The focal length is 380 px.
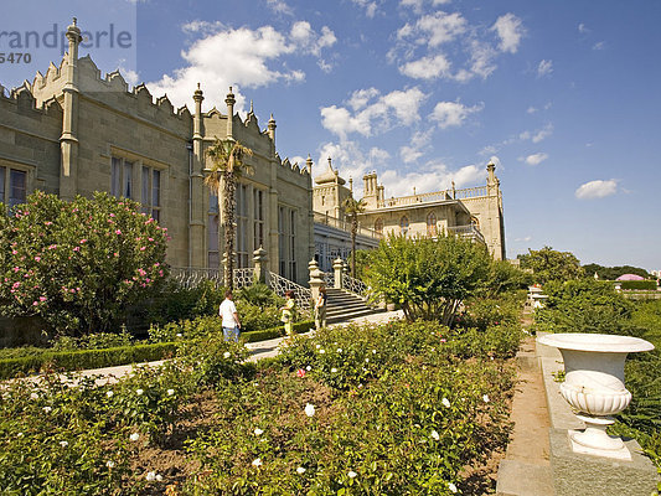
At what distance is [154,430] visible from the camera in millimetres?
4097

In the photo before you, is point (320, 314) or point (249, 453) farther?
point (320, 314)

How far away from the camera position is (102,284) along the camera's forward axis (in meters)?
9.25

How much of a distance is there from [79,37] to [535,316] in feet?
56.0

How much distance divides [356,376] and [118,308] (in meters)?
6.84

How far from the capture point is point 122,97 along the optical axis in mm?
12743

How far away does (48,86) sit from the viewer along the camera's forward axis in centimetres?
1184

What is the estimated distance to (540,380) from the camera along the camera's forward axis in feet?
24.1

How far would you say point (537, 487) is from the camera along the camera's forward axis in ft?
10.8

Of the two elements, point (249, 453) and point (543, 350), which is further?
point (543, 350)

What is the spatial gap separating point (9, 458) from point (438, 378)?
4.33 meters

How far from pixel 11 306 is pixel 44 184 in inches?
156

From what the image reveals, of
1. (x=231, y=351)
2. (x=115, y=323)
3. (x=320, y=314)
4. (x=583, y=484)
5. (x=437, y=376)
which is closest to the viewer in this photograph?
(x=583, y=484)

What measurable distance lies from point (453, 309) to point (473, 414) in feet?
30.3

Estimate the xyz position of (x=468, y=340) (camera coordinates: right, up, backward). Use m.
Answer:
(3.36, -2.26, -9.41)

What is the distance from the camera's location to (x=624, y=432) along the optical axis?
3958 mm

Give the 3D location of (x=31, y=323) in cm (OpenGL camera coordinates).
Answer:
(-740, -186, -926)

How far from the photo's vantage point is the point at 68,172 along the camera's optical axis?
36.4ft

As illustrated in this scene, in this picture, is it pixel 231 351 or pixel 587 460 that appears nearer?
pixel 587 460

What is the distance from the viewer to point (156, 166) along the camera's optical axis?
14047 millimetres

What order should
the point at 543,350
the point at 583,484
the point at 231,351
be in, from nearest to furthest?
the point at 583,484 → the point at 231,351 → the point at 543,350

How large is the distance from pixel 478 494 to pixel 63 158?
1287 cm

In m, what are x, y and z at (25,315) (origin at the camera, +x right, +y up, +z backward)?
(-7.32, -1.62, -8.97)
